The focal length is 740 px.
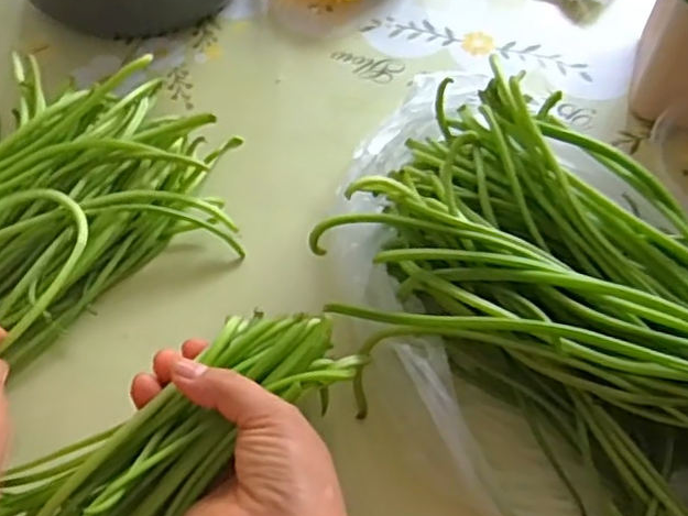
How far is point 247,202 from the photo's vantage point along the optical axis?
19.40 inches

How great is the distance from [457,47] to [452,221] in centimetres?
23.4

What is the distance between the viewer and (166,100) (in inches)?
21.22

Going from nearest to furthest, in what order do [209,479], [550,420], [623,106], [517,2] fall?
[209,479] < [550,420] < [623,106] < [517,2]

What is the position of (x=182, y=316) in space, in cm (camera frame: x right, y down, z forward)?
(-9.9, 3.6, 44.8)

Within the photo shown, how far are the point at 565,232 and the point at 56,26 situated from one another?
426 mm

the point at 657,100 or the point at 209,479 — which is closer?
the point at 209,479

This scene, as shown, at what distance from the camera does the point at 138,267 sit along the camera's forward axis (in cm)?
45.1

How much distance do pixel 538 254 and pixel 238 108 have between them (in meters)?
0.260

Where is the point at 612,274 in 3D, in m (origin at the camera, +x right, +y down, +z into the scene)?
(0.139, 0.008, 0.387)

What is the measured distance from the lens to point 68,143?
0.456 metres

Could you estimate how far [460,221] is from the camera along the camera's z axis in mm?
393

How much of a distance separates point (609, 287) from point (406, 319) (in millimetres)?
101

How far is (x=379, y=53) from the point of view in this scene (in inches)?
22.45

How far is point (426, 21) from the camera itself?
0.592 m

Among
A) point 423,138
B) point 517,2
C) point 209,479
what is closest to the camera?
point 209,479

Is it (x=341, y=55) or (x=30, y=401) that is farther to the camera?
(x=341, y=55)

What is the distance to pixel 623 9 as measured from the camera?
60.8cm

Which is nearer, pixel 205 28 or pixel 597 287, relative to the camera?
pixel 597 287

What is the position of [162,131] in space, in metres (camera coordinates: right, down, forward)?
(-0.117, -0.081, 0.471)

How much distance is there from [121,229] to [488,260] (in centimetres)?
21.7

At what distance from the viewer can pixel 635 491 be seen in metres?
0.370

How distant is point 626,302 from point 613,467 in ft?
0.278
